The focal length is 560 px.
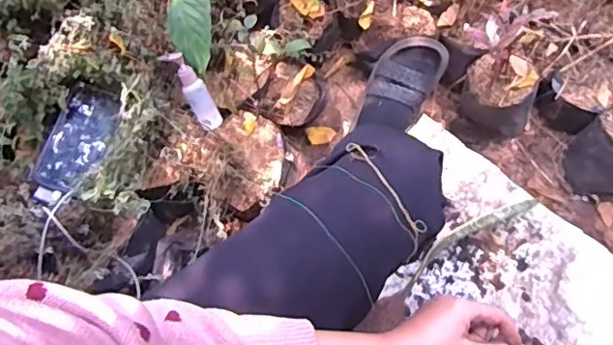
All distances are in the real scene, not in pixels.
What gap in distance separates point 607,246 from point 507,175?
0.189 metres

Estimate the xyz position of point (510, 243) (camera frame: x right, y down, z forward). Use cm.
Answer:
(33.5, 11.6, 93.0)

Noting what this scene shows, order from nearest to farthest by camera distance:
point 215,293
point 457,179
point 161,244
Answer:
1. point 215,293
2. point 161,244
3. point 457,179

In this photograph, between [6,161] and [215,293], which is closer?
[215,293]

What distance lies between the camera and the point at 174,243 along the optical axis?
0.861m

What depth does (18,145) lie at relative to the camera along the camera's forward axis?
0.795 metres

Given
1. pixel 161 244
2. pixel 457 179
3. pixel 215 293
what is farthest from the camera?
pixel 457 179

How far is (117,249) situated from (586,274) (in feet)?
2.301

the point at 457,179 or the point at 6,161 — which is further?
the point at 457,179

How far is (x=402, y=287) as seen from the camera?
2.959ft

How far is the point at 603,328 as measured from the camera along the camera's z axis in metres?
0.816

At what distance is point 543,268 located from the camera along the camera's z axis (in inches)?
35.53

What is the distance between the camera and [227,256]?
503 millimetres

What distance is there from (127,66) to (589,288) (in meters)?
0.758

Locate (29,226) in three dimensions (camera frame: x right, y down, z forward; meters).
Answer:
(-0.326, 0.063, 0.651)

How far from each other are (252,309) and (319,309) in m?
0.058

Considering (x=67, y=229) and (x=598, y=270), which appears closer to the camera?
(x=67, y=229)

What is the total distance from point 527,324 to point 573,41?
46.0 cm

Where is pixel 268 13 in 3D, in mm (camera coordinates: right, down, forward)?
(-67, -277, 952)

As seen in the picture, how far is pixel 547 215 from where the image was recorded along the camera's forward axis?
3.013 ft

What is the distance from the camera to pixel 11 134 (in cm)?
77.0

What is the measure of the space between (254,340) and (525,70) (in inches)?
25.35

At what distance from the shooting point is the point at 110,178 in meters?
0.710
